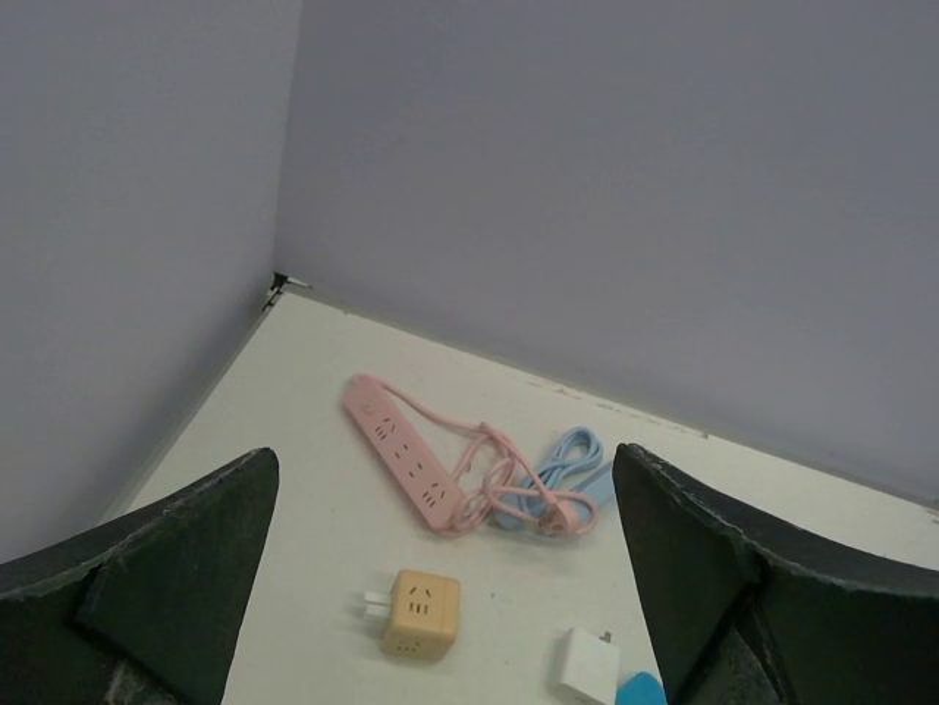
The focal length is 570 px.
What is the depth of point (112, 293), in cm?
46.0
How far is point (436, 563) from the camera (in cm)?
57.8
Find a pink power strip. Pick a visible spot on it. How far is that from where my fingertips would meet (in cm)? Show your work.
Where the fingertips would meet: at (447, 452), depth ≈ 14.8 cm
Pink power strip: at (435, 492), depth ≈ 62.3 cm
Ahead = object depth - fingertip depth = 62.3 - 14.8 = 47.5 cm
Right of the fingertips ≈ -4.0 cm
Down from the fingertips ≈ 12.3 cm
Distance = sqrt(ahead^2 + right^2 + down^2) = sqrt(47.5^2 + (-4.0)^2 + 12.3^2) = 49.2 cm
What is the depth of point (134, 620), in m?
0.082
